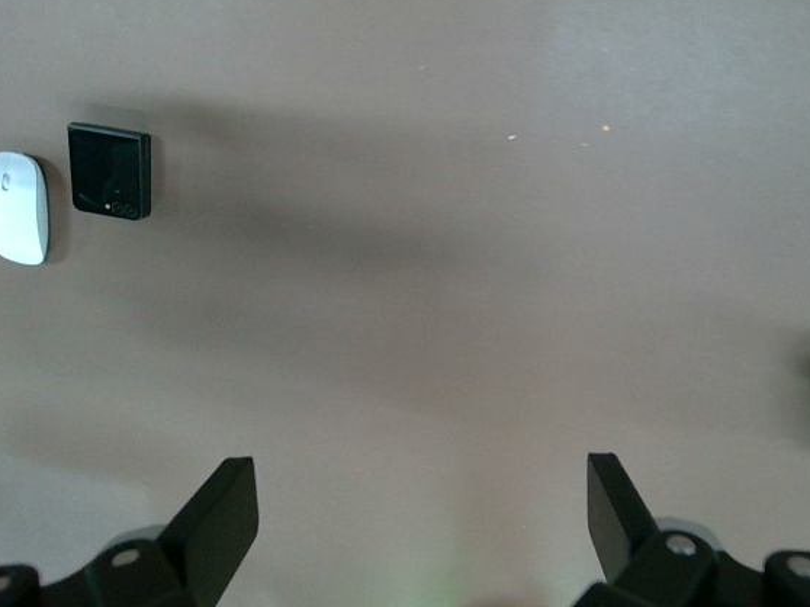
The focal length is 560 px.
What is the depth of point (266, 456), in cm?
62.0
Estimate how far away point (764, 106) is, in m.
0.47
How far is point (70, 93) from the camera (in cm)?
52.3
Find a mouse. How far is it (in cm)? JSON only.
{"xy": [19, 206], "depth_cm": 53.9}
